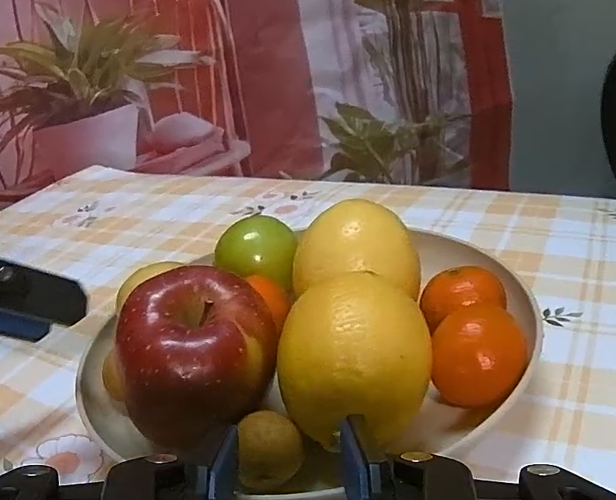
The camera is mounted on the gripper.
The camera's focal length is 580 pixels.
**From where this photo was taken, how far away is the spot at pixel [598, 333] (metres)? Leave out the unit.**
0.241

**How far away does the spot at pixel [461, 85] sit from the point where this was shot (metres)? Leave out the unit.**
0.924

**How far off is the spot at pixel [465, 247] from whoever took this picture (metres)? Leave out the unit.**
0.278

**Taking 0.11 meters as the threshold, is the spot at pixel [316, 299] beyond it from the camera?**
Yes

**Which is nearer in depth, the spot at pixel [582, 225] or the spot at pixel [589, 430]?**
spot at pixel [589, 430]

